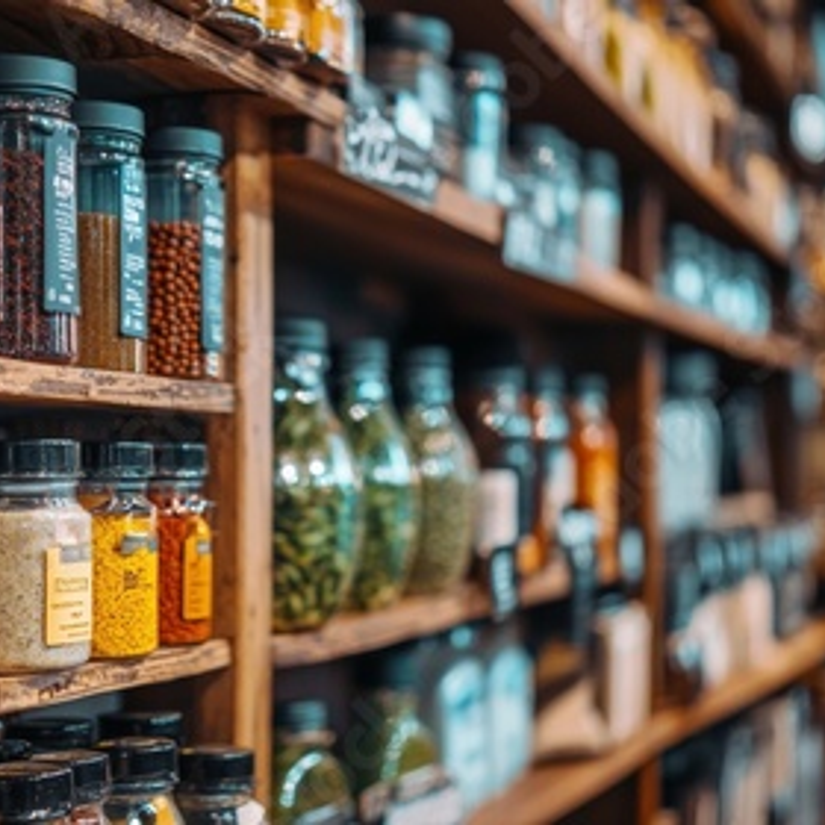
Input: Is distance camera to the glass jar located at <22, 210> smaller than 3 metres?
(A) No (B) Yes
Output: B
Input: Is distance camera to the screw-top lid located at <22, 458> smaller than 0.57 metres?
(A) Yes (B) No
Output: B
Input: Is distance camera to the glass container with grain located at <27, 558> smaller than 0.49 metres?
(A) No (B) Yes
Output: A
